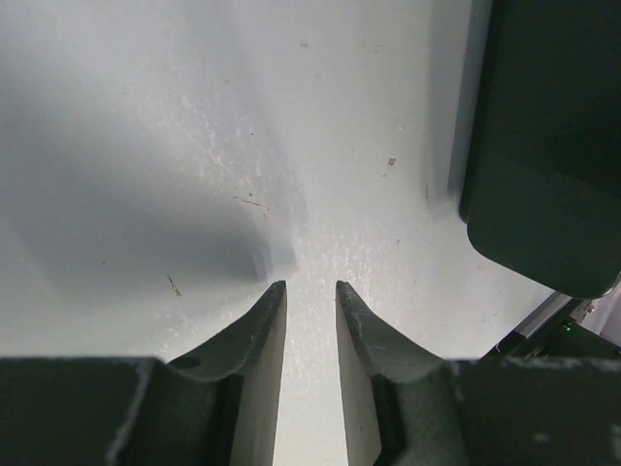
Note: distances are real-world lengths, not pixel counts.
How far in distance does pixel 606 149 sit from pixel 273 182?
0.125m

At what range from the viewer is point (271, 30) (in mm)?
112

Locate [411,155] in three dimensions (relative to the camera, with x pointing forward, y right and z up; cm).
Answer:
(17.5, 4.5, 3.7)

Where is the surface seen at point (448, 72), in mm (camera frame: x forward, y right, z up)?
(167, 60, 73)

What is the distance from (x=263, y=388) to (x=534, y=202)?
0.479ft

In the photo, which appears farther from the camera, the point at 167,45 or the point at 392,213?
the point at 392,213

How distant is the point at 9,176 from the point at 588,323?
76.2 centimetres

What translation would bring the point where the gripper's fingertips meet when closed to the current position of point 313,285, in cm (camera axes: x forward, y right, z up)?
(2.2, 0.2, -0.5)

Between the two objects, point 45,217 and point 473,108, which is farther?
point 473,108

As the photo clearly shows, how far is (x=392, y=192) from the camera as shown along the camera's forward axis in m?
0.178

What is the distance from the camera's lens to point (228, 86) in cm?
11.1

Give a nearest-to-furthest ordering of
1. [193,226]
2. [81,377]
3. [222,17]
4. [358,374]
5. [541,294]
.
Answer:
[81,377]
[358,374]
[222,17]
[193,226]
[541,294]

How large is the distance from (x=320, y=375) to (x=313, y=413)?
3.0cm

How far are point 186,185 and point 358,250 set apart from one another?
91 millimetres

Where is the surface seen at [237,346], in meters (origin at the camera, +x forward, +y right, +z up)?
(0.084, -0.017, -0.024)

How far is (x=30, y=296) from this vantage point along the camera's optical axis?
10.2 centimetres

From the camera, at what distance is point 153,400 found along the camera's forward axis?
36 mm

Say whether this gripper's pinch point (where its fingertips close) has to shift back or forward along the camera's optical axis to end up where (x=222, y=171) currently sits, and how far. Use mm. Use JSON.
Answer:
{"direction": "back", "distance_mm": 28}

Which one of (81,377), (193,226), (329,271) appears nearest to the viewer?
(81,377)

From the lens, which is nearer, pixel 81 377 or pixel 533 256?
pixel 81 377

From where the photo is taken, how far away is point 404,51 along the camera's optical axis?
0.146 m

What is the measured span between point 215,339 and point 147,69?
70 mm

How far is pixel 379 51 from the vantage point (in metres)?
0.139

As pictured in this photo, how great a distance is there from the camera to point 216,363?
2.81 inches

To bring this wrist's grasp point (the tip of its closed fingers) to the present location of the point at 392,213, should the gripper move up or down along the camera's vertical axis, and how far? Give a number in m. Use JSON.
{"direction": "up", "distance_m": 0.029}

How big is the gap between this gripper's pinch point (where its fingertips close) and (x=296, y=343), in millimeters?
46

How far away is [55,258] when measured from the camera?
0.102 meters
